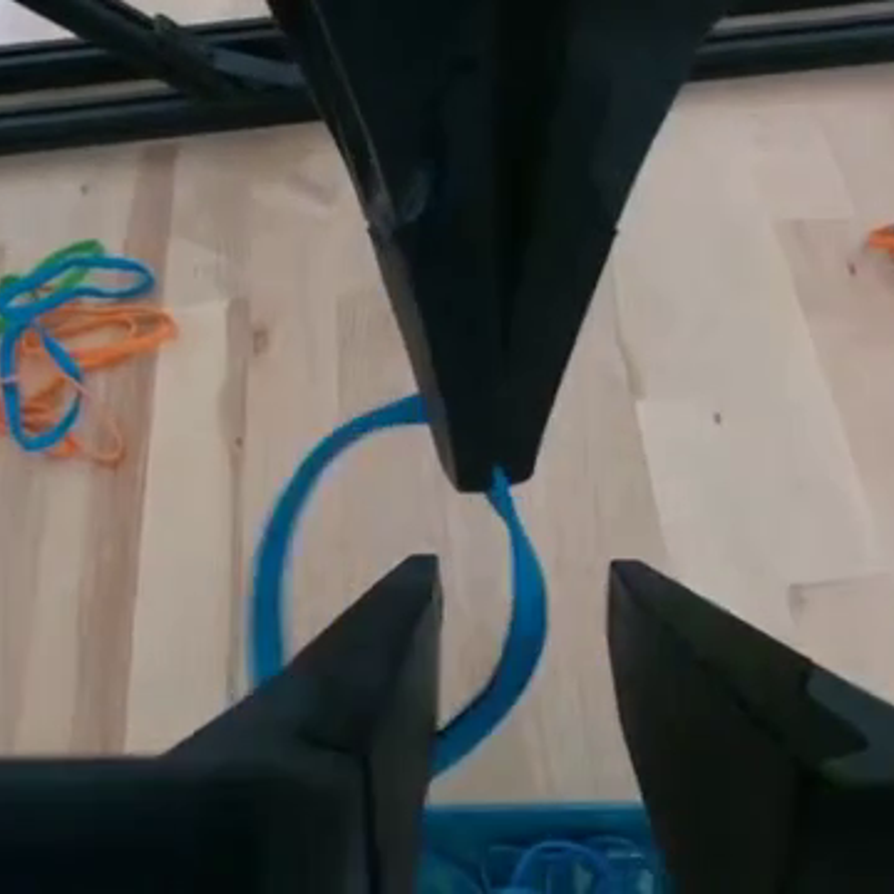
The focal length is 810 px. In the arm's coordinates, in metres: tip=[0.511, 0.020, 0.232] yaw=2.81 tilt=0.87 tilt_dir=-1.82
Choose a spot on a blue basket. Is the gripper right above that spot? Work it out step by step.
Blue basket: at (478, 835)
Going straight down, the gripper lands at: (539, 790)
Gap right in the image ~ -0.022 m
Gap up in the image ~ -0.017 m
Image right, in the arm's axes = (cos(yaw), sin(yaw)) = (cos(2.81), sin(2.81)) = (-0.946, 0.326)
Image up, in the arm's axes = (-sin(yaw), cos(yaw)) = (-0.326, -0.946)
Move = gap right * image right + gap up * image up = -0.022 * (-0.946, 0.326) + (-0.017) * (-0.326, -0.946) = (0.026, 0.009) m
New position = tip + move = (0.511, 0.020) + (0.026, 0.009) = (0.537, 0.029) m
Distance to move = sqrt(0.026**2 + 0.009**2) = 0.028 m
Lined up (within 0.02 m)? 0.028 >= 0.02, so no
